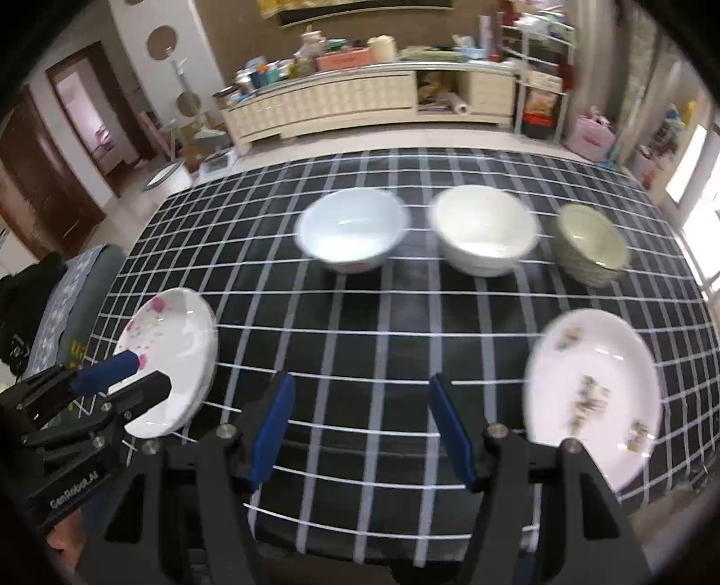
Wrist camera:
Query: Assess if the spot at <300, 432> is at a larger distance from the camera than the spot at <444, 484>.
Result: yes
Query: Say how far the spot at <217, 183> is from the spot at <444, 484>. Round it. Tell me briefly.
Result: Around 64 cm, point to point.
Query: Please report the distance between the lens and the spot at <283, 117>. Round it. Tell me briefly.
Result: 131 cm from the camera.
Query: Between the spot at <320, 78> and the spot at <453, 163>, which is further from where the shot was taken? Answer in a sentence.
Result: The spot at <320, 78> is further.
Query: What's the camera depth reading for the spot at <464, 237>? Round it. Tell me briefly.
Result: Around 30 cm.
